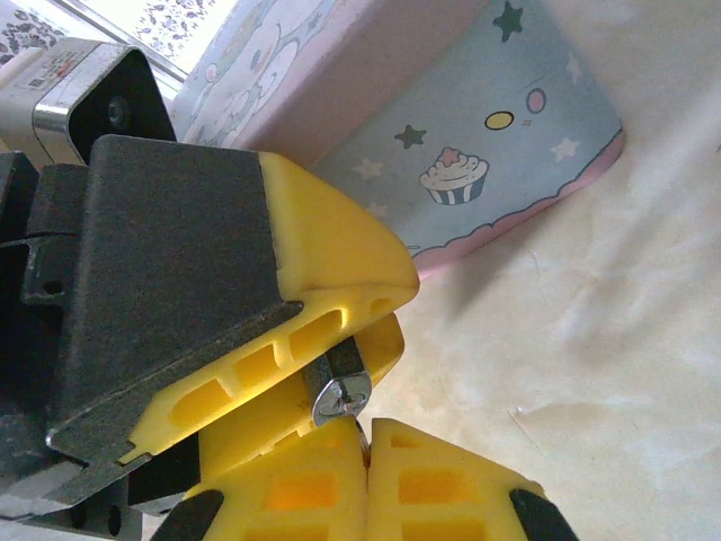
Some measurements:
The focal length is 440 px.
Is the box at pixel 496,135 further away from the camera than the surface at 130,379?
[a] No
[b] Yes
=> [b]
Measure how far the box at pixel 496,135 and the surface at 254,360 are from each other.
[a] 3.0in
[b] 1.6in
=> [a]
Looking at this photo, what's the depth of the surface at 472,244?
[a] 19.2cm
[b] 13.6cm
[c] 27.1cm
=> [b]
